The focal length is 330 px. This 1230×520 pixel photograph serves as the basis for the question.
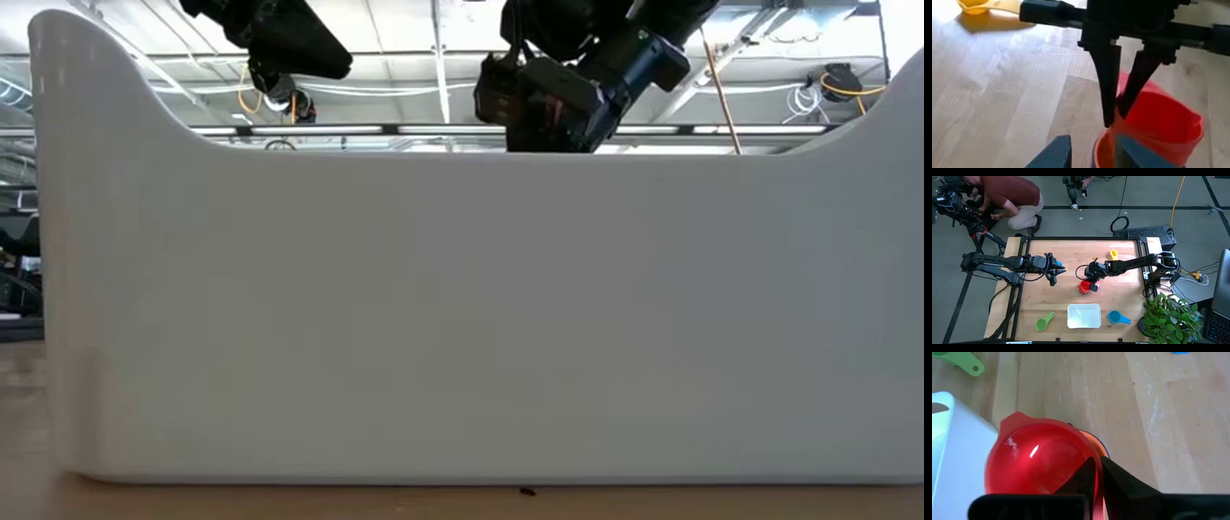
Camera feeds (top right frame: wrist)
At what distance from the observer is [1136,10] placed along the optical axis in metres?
0.23

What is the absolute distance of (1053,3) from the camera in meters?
0.26

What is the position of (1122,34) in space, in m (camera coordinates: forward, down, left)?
(0.258, -0.038, -0.031)

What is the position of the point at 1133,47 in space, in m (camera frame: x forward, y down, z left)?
(0.494, -0.053, -0.076)

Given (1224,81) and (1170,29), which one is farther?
(1224,81)

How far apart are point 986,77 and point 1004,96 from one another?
4.0 centimetres

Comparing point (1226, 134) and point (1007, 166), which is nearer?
point (1007, 166)

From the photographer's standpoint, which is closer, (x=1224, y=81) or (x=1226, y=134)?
(x=1226, y=134)

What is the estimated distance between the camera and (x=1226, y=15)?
0.58 meters

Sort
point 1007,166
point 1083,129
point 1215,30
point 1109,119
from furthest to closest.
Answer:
point 1083,129 > point 1007,166 > point 1109,119 > point 1215,30

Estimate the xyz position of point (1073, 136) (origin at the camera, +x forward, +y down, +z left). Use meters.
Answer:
(0.382, 0.061, 0.009)

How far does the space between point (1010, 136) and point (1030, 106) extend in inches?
1.87

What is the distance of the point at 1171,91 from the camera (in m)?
0.45

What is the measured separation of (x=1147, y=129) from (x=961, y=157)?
0.652ft

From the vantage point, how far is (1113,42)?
0.860ft

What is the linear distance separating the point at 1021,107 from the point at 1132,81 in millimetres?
176

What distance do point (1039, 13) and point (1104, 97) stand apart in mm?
87

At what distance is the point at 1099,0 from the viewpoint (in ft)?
0.78

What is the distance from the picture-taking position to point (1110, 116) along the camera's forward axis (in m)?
0.28

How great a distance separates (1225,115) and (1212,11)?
0.743 feet

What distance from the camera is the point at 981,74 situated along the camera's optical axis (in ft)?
1.40

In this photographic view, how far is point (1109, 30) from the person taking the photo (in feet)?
0.84

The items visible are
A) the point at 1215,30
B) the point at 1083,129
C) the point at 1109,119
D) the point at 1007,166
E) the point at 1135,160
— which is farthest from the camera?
the point at 1083,129
